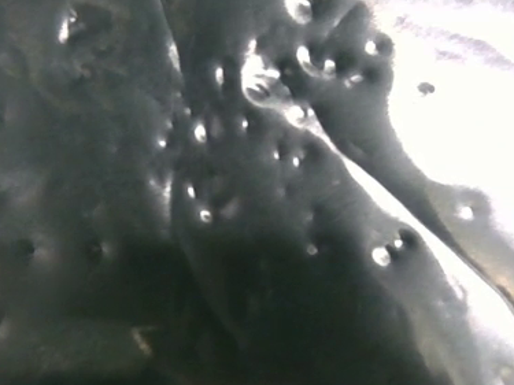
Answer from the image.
Tell me the distance from the viewpoint to the dimpled round silver metal lid.
(1) 0.7 in
(2) 2.1 in
(3) 3.8 in
(4) 1.2 in
2
